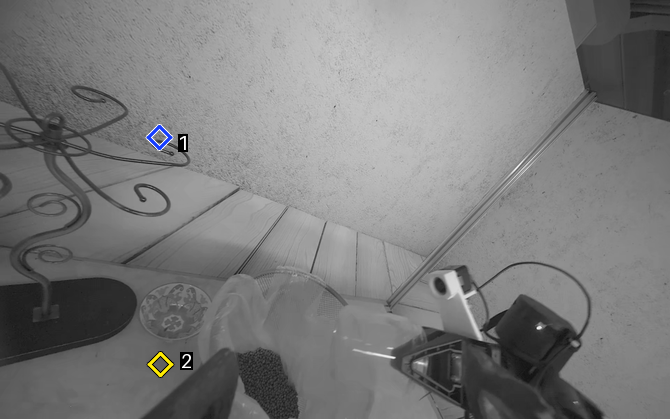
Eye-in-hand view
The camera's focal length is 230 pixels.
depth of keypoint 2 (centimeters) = 42
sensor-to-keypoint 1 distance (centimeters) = 42
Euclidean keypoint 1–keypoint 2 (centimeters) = 38
